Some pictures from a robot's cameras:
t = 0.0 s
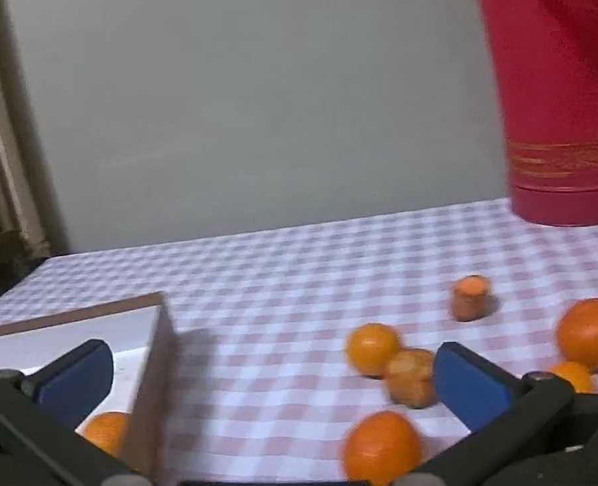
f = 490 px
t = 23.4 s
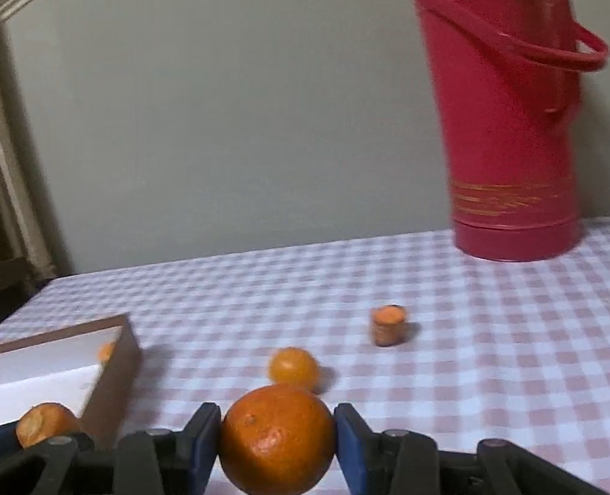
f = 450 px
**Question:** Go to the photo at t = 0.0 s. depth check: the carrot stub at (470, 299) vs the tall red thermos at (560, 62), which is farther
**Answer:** The tall red thermos.

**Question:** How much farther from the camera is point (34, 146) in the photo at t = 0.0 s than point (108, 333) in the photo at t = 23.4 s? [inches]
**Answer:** 14.2 inches.

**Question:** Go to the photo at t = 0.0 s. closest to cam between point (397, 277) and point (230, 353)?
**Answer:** Point (230, 353).

